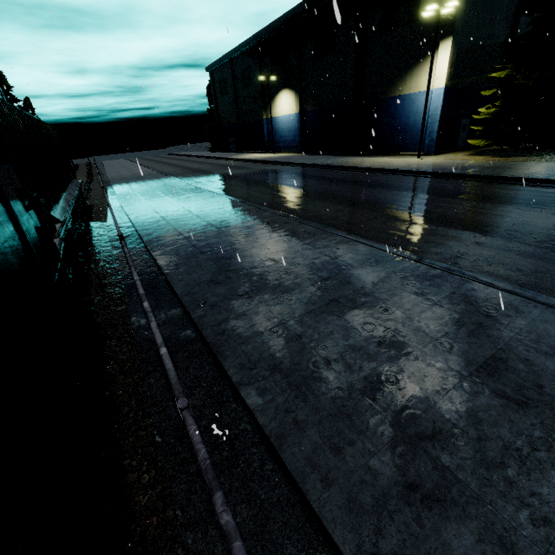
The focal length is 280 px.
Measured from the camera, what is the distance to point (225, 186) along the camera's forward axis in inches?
795

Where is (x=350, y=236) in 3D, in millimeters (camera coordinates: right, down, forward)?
(2191, -1232, 8297)

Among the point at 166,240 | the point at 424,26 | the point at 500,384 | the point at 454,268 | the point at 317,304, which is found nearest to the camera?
the point at 500,384

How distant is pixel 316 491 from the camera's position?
8.43 ft

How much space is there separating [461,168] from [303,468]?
65.8 ft

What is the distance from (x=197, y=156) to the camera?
55.8 meters

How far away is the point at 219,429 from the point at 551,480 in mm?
3287

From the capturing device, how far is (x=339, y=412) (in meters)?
3.26

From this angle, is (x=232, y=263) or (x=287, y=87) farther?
(x=287, y=87)

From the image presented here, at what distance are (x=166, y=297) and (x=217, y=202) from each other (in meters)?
9.07

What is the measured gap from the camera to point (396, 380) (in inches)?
141

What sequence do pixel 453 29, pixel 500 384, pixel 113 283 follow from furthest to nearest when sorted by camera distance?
pixel 453 29 > pixel 113 283 > pixel 500 384

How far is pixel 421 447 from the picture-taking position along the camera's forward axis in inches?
111

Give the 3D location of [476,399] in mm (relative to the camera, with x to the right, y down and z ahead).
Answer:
(2336, 1430, 3258)

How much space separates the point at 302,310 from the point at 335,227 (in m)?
5.69

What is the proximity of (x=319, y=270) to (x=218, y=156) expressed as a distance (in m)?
47.2

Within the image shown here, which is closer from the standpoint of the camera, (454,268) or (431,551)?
(431,551)

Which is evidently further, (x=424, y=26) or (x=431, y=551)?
(x=424, y=26)

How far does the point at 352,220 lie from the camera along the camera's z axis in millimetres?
10578

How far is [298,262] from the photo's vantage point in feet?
23.1

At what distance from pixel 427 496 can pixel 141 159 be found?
75.2 meters

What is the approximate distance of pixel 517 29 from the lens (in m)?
25.3

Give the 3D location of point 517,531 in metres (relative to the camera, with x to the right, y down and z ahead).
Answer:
(1.91, 2.02, 2.21)
